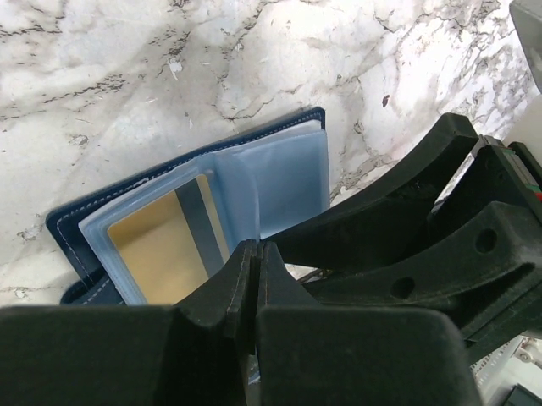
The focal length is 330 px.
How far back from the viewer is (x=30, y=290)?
0.15 metres

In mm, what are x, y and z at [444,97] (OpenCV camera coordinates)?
(162, -104, 312)

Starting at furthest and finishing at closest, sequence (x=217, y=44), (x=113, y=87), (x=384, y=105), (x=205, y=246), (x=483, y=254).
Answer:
(x=384, y=105)
(x=205, y=246)
(x=217, y=44)
(x=113, y=87)
(x=483, y=254)

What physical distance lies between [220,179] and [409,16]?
0.18 m

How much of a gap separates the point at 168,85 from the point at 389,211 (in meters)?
0.12

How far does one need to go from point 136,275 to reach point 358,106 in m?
0.18

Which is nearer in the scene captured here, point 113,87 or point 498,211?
point 498,211

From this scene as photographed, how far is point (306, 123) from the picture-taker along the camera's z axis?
0.691 ft

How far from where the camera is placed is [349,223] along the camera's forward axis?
0.16 meters

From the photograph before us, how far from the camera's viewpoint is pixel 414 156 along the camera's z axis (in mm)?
154

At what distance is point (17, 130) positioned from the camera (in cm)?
12.3

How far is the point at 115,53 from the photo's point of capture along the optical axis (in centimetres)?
13.3

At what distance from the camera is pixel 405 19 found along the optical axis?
0.764 feet

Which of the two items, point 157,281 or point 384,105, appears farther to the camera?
point 384,105

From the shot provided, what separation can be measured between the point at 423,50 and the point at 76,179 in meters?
0.26

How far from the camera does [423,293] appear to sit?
4.46 inches

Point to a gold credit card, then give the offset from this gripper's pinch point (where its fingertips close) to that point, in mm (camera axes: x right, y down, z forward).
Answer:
(160, 252), offset (-50, 4, 17)

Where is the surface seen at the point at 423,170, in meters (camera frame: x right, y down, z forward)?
(0.066, -0.016, 0.145)
